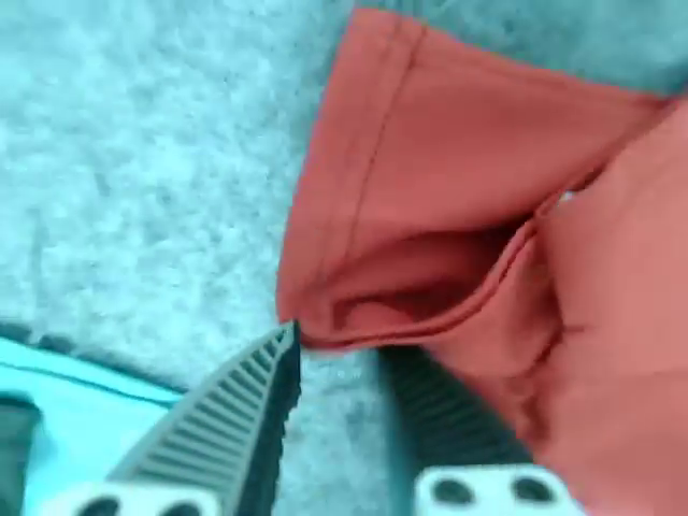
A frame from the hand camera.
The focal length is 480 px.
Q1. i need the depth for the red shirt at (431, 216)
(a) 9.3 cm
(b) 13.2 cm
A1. b

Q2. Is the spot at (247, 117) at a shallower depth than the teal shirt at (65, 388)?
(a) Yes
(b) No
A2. a

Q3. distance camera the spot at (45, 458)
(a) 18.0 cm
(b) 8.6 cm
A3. a

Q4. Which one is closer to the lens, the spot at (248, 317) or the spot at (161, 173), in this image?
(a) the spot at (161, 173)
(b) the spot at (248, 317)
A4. a

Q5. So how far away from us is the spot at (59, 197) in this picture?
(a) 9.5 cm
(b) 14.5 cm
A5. b

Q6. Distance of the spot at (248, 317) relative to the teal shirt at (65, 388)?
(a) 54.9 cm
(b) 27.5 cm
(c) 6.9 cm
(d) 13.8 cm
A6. c

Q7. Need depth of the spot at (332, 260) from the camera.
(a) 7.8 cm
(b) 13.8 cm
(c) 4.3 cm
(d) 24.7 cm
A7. b

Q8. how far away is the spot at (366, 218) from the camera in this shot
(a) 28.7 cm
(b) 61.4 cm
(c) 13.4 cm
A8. c

